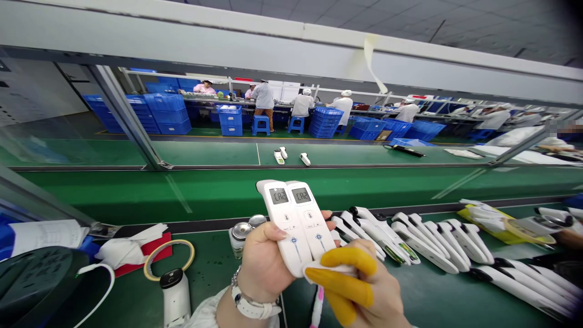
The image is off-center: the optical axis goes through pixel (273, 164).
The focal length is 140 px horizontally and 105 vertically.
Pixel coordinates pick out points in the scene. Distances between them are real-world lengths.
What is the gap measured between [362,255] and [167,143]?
3.805 ft

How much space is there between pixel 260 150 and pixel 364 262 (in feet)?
2.584

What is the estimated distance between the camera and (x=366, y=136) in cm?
354.0

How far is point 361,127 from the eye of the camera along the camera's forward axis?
3445mm

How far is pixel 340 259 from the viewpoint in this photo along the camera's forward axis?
0.460 ft

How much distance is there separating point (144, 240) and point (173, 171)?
408 millimetres

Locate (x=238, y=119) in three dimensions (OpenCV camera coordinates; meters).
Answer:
(-0.695, -1.198, 2.828)

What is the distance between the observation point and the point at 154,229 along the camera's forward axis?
36.5 centimetres

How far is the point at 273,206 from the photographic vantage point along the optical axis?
0.595 feet

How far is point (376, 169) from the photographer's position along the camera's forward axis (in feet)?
2.404

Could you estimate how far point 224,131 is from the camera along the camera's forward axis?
280.2 cm

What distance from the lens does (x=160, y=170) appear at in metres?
0.624

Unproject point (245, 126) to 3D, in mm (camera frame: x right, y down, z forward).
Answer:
(-677, -1239, 3488)

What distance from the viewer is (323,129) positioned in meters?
3.183

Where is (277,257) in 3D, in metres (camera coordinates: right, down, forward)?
(0.005, 0.141, 0.163)
